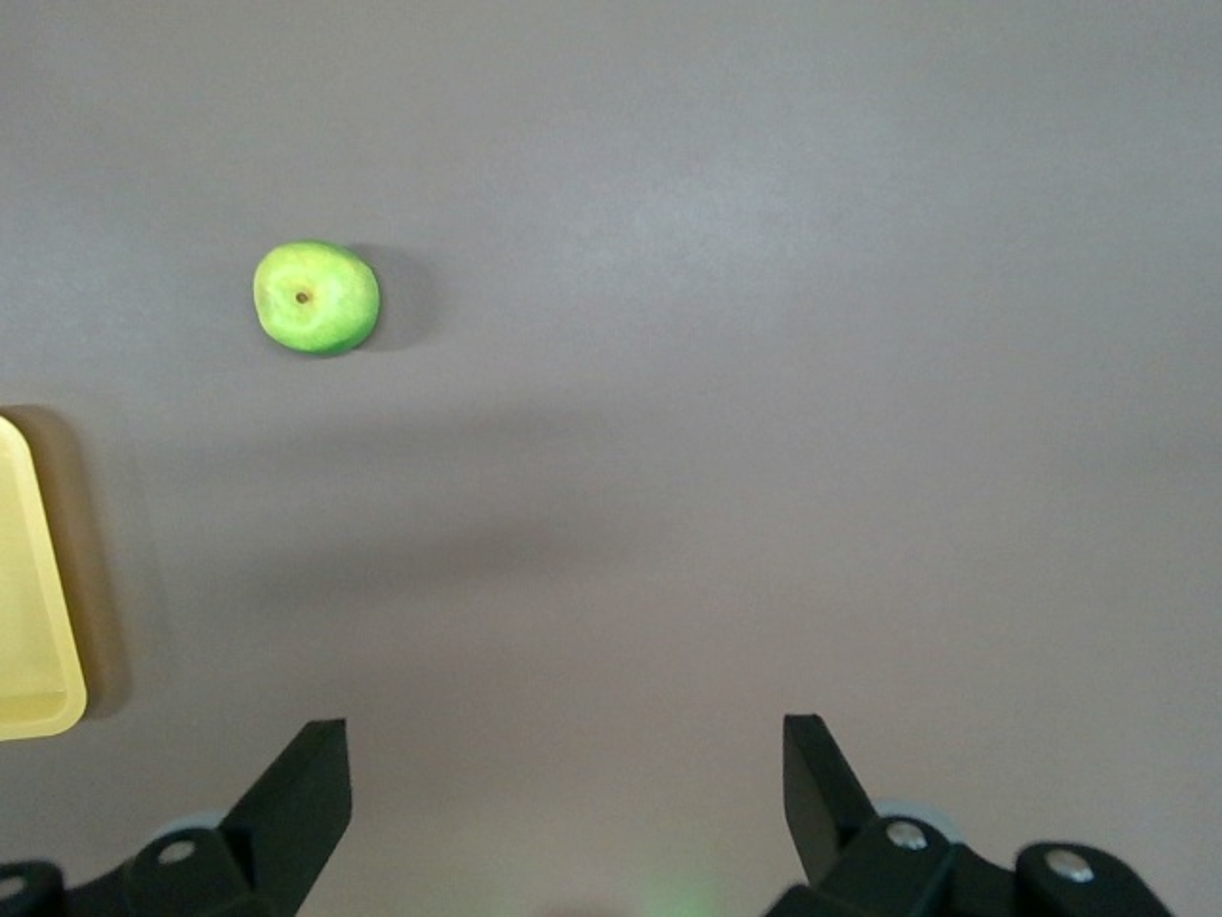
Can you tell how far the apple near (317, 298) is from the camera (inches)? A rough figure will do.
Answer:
19
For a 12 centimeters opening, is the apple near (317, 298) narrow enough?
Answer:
yes
